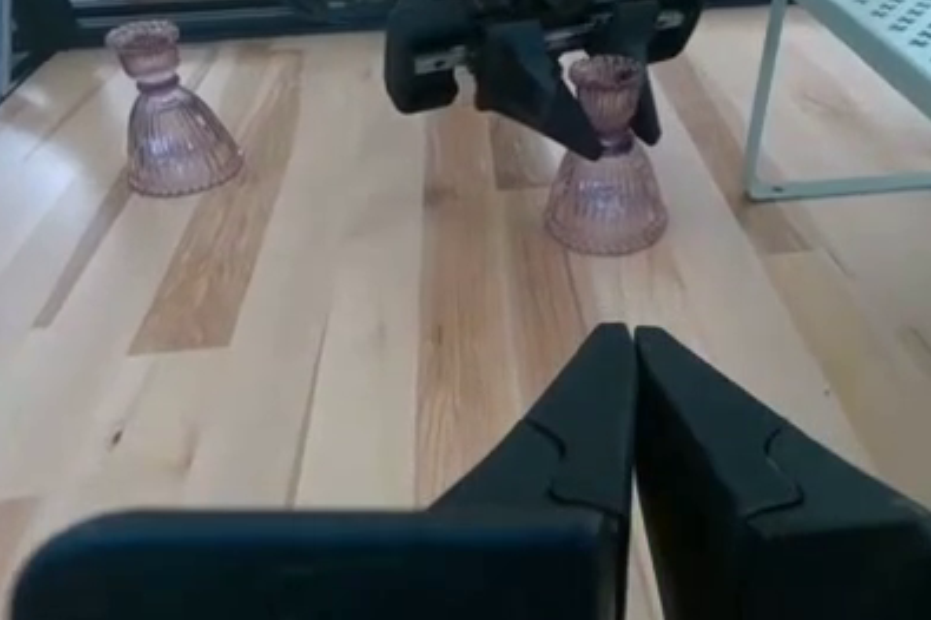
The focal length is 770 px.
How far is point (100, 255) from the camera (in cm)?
41.1
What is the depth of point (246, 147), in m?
0.51
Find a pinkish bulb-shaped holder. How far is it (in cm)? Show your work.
Pixel: (185, 149)
Opposite edges: (162, 23), (188, 191)
Span in pixels = sqrt((188 - 162)**2 + (191 - 23)**2) = 170 px
True span ~ 9.8 cm
Distance = focal length * true span / span in pixels = 770 * 9.8 / 170 = 44.4 cm
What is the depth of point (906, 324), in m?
0.36
